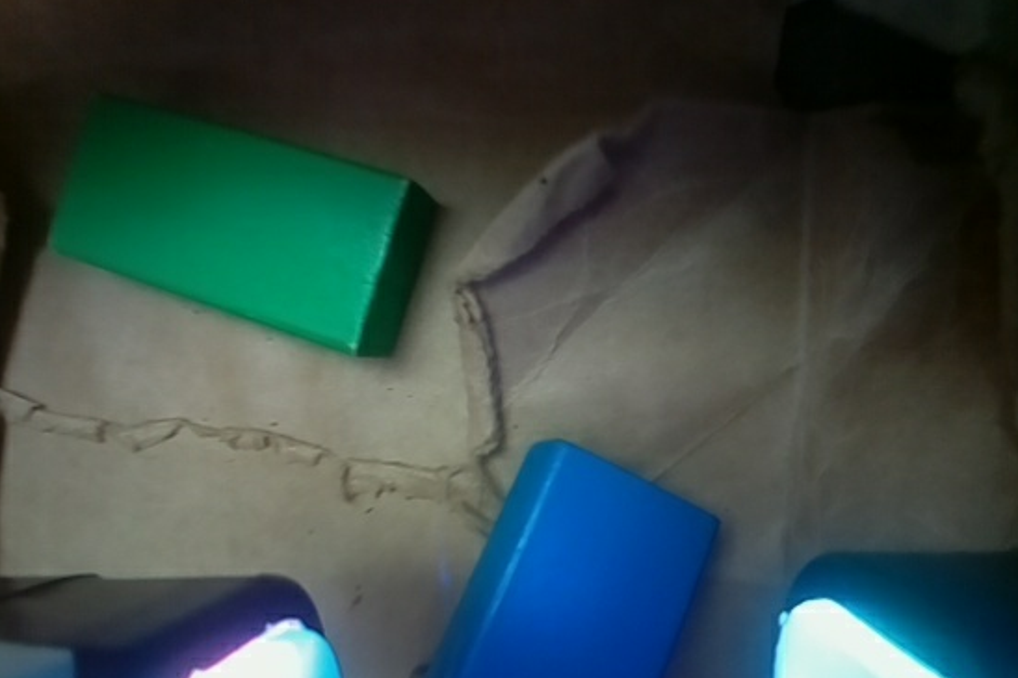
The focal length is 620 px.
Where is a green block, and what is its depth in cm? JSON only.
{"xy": [292, 240], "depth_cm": 9.6}
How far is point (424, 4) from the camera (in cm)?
10.6
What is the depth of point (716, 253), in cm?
10.2
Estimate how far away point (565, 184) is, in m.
0.100
